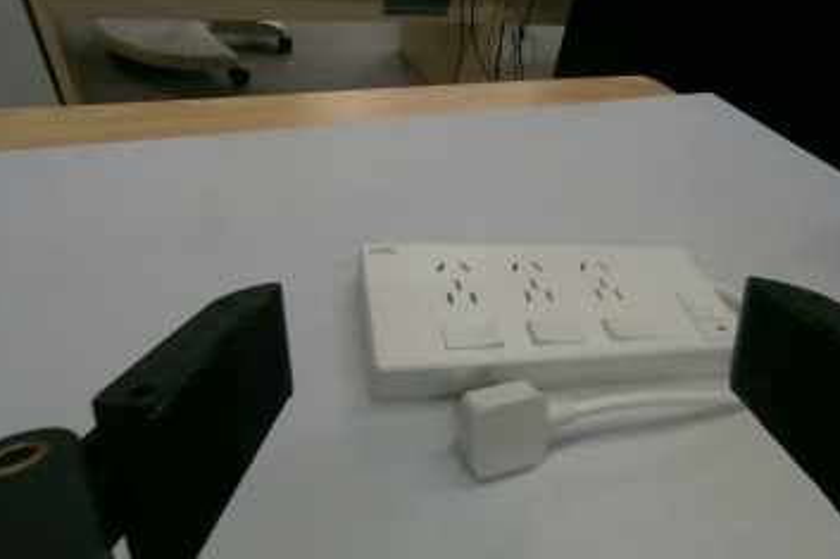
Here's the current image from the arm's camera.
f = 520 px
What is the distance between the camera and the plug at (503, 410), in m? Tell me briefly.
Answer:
Looking through the camera, the plug at (503, 410) is about 0.21m away.
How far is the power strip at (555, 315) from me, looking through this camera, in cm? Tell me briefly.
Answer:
Along the camera's viewing axis, the power strip at (555, 315) is 27cm out.
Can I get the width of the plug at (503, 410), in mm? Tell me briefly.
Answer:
The real width of the plug at (503, 410) is roughly 38mm.
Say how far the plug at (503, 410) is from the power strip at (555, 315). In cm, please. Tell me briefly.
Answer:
Straight-line distance, the plug at (503, 410) to the power strip at (555, 315): 8cm.
